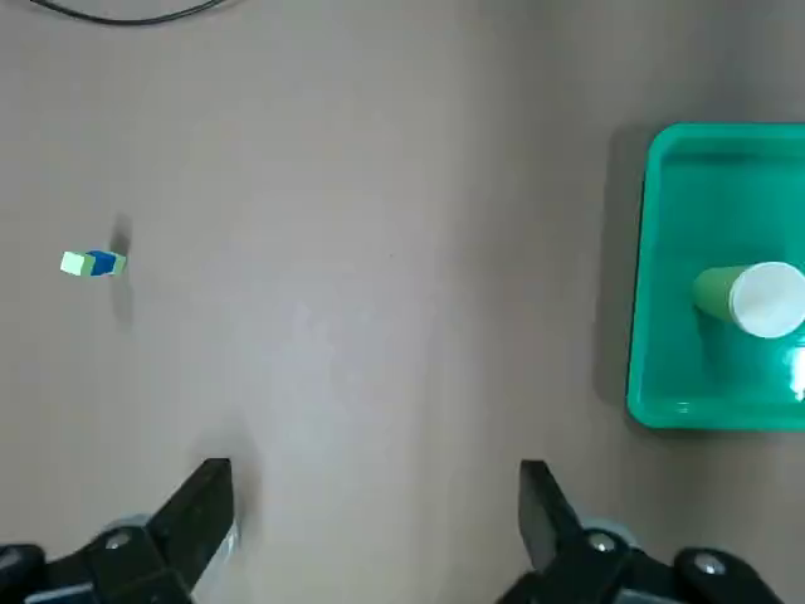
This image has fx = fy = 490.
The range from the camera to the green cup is 45.1 centimeters.
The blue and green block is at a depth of 51.7 centimeters.
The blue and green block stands 7.4 centimeters high.
